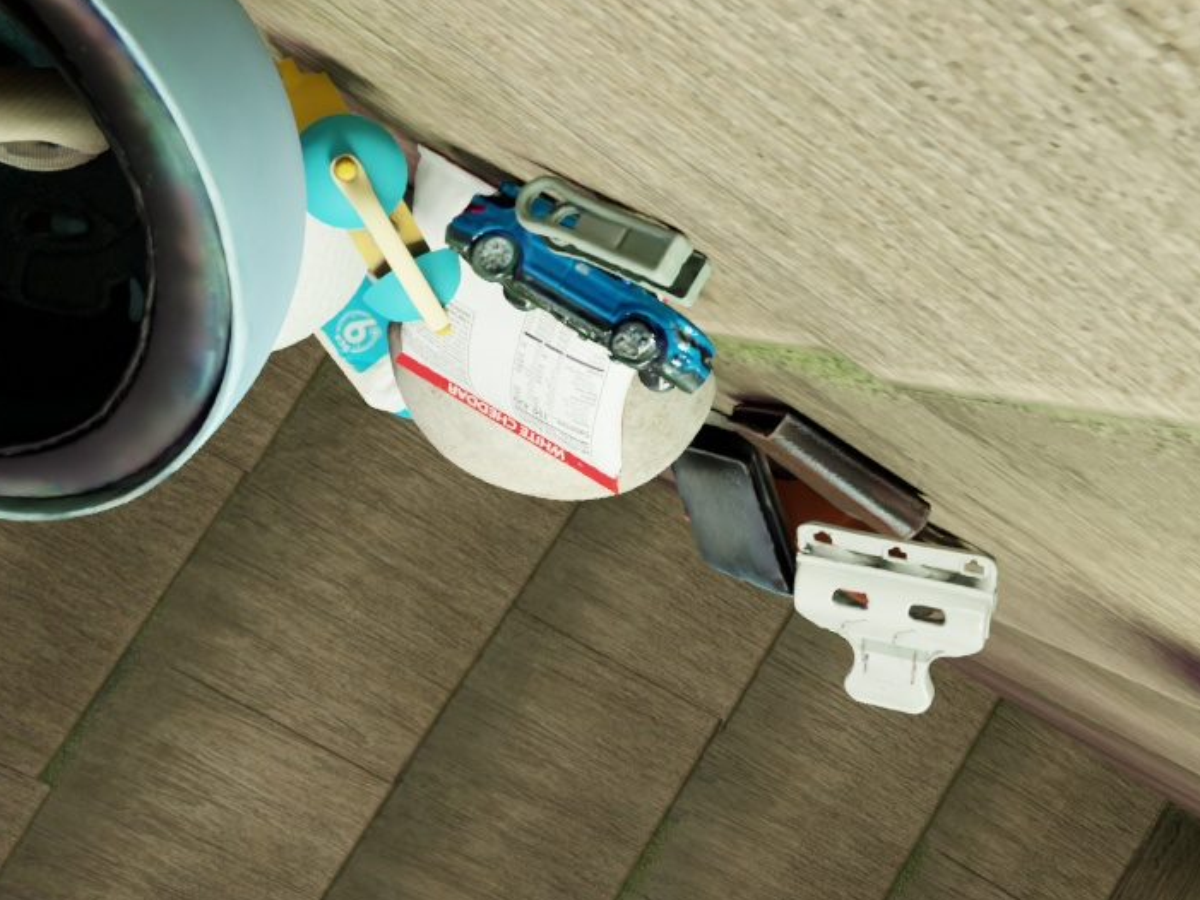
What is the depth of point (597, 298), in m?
0.61
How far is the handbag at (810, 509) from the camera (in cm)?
110.9
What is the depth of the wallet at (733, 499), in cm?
104.2
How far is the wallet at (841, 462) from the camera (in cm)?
87.0
